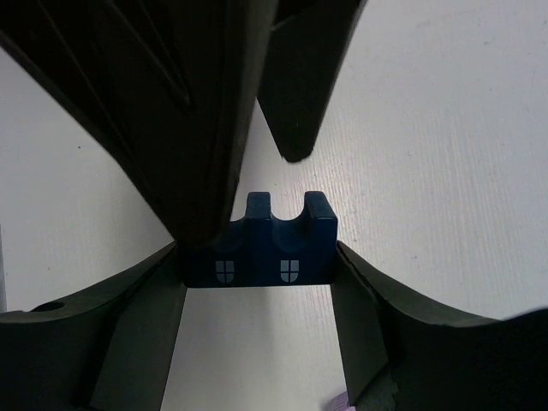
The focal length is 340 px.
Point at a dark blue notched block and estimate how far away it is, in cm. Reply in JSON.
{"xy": [261, 248], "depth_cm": 12.6}
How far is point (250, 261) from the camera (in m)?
0.127
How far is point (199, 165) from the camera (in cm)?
7.2
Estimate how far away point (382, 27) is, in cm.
29.8
